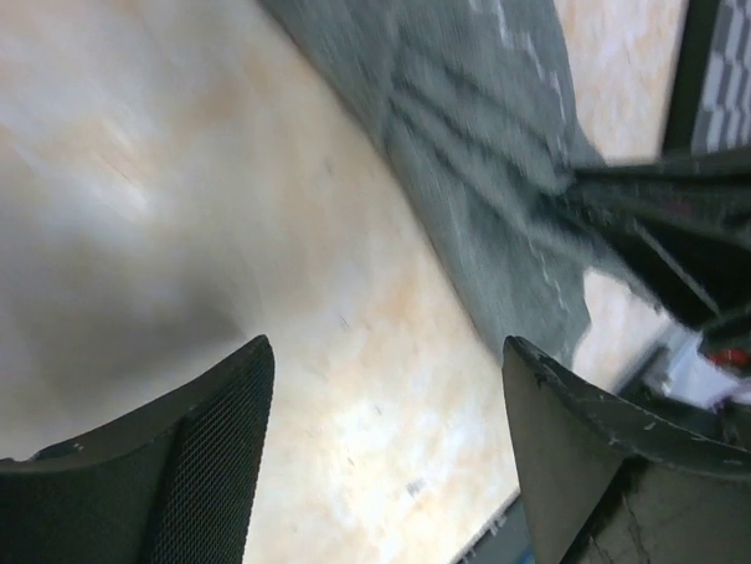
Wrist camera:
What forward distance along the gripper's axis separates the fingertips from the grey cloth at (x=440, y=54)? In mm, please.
Around 79 mm to go.
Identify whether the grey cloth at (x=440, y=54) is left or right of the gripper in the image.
That's right.
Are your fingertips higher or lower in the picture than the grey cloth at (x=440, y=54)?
The fingertips are lower in the picture.
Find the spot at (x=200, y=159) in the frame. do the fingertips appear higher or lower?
The fingertips are lower in the frame.
